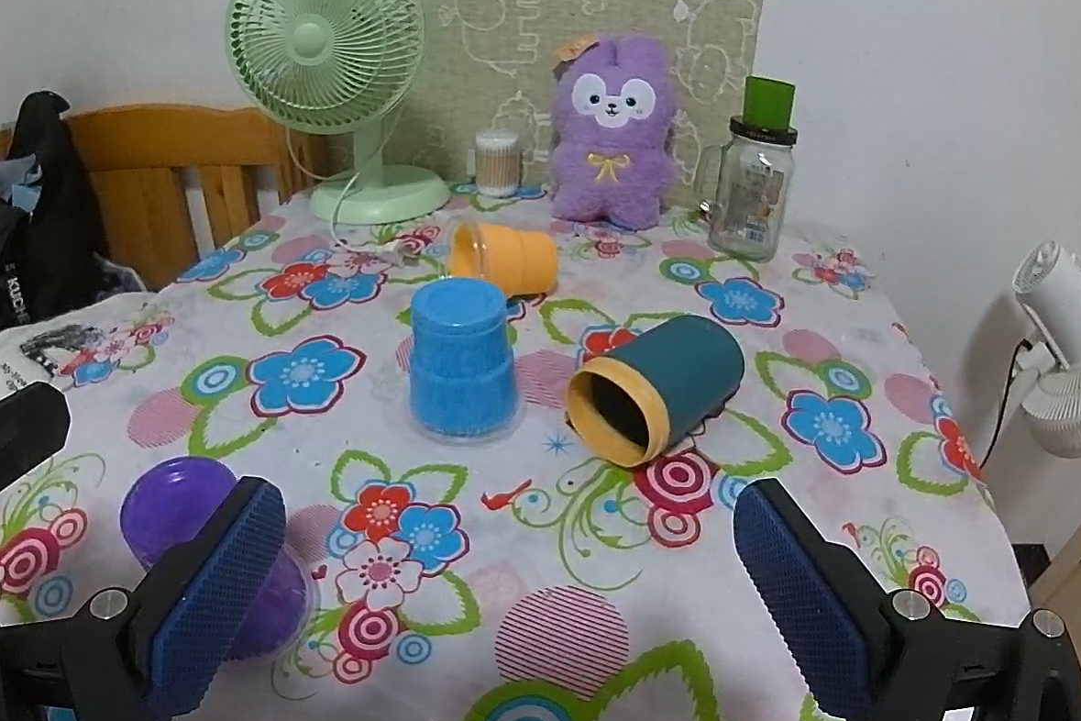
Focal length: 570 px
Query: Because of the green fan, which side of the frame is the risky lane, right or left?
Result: left
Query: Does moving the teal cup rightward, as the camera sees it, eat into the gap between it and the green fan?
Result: no
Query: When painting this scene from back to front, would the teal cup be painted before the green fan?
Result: no
